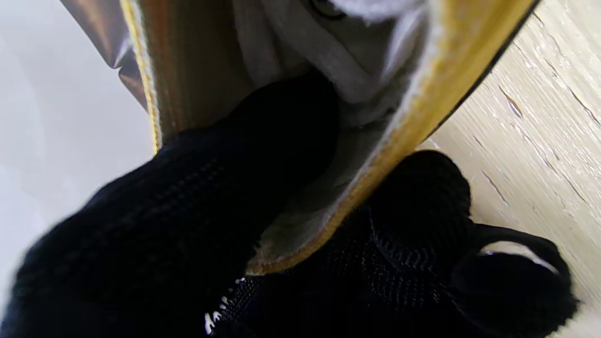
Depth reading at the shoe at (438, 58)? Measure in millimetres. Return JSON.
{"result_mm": 59}
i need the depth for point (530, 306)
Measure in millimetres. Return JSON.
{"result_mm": 74}
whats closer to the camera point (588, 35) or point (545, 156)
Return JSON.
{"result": "point (588, 35)"}
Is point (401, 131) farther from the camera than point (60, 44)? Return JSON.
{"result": false}
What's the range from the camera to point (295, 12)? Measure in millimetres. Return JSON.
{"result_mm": 96}
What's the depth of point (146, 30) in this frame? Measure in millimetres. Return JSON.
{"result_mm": 74}
